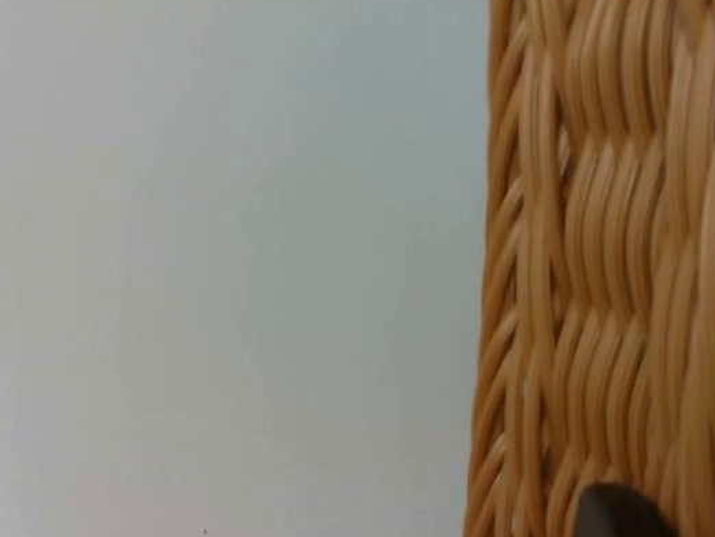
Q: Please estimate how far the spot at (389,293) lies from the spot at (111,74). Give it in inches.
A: ~4.2 inches.
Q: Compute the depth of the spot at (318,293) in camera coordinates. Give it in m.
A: ~0.266 meters.
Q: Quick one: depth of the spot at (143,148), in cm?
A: ~24.7 centimeters.
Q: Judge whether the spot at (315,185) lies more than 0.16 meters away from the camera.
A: Yes.
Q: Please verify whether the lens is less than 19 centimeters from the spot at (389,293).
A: No.
